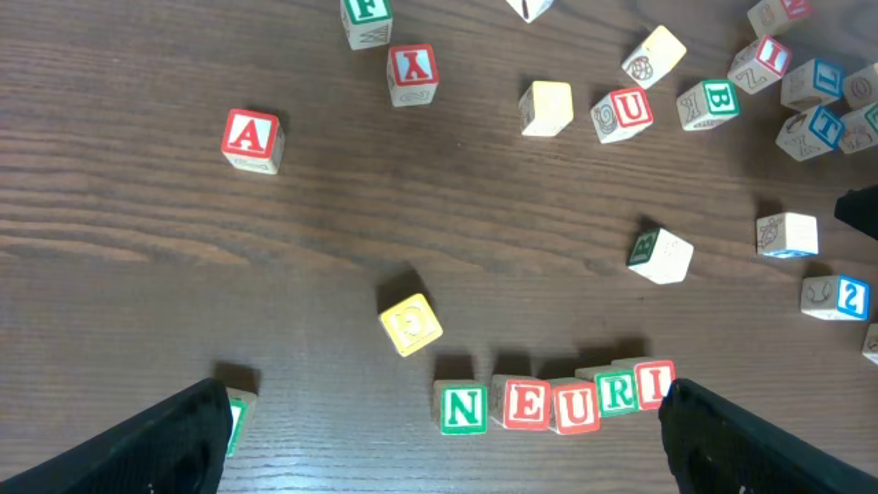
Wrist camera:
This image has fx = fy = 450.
Relative to the gripper, how far over to the left or right is the red-edged cube at pixel 413,70, in centimetres? -> Left by 2.0 cm.
How far to the left or right of where the gripper is pointing is the yellow-sided cube at pixel 409,321, in centimetres? -> Left by 2.0 cm.
How far vertically does the red-edged cube at pixel 413,70 sit from the gripper's forward line, in the gripper's own frame, in centimetres? -> Up by 4.7 cm.
Teleop check — nudging the hand 50 cm forward, would it still be short of the red-edged cube at pixel 413,70? Yes or no? -> No.
How deep is the yellow-sided cube at pixel 409,321 relative to the fingertips, in the gripper's pointing direction, in centimetres? -> 15.9 cm.
How far should the hand move laterally to line up with the blue-lettered cube at pixel 833,294, in centimetres? -> Right by 30.8 cm.
